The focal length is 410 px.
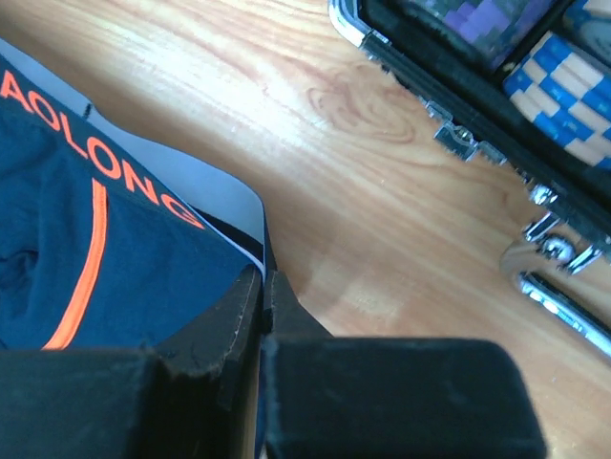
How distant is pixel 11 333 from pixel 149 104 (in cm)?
16.4

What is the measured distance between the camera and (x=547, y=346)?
0.166m

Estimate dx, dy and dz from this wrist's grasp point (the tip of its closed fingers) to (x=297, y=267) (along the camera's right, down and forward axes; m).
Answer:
(0.011, 0.000, 0.041)

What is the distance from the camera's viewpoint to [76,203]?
202 mm

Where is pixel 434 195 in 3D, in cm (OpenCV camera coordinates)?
(5.1, -1.3, 16.5)

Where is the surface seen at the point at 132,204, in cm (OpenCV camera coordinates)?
(-8.2, -1.2, 18.7)

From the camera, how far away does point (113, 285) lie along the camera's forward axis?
20.5 cm

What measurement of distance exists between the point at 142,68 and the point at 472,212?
16.0 centimetres

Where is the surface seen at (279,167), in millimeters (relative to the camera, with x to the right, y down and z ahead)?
(-12, -27, 181)

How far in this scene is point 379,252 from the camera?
17.7 centimetres

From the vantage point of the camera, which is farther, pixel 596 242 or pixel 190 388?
pixel 596 242

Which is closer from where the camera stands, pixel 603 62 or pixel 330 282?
pixel 603 62

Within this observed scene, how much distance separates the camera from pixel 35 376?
0.031m

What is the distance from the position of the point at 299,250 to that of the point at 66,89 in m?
0.137

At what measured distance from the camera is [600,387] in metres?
0.164

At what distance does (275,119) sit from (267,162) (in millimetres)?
19

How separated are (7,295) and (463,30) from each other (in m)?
0.266

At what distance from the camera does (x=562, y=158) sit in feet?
0.378

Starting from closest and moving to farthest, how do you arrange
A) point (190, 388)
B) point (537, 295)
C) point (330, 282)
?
point (190, 388) < point (537, 295) < point (330, 282)

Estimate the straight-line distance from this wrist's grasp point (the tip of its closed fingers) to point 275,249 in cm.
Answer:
4.2

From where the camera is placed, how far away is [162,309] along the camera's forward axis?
0.649ft

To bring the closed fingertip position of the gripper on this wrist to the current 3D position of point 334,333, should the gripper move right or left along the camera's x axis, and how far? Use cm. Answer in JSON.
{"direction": "right", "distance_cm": 2.8}

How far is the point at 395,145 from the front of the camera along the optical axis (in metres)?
0.165

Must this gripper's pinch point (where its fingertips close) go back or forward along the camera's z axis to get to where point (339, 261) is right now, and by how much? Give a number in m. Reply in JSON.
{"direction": "forward", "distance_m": 0.034}

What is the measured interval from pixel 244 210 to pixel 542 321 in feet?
0.421

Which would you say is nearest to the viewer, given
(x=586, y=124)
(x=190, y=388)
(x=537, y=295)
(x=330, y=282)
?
(x=190, y=388)

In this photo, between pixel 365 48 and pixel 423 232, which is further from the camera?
pixel 423 232
